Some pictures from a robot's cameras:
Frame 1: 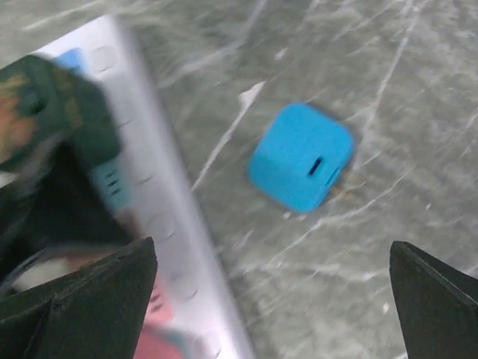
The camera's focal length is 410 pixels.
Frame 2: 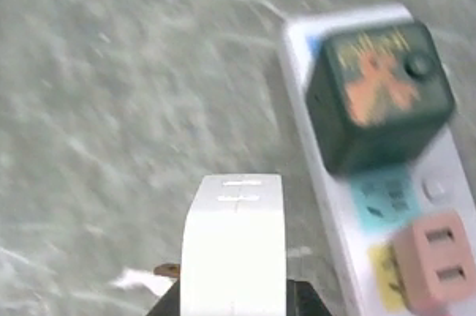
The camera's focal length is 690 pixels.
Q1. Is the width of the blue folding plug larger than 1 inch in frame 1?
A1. yes

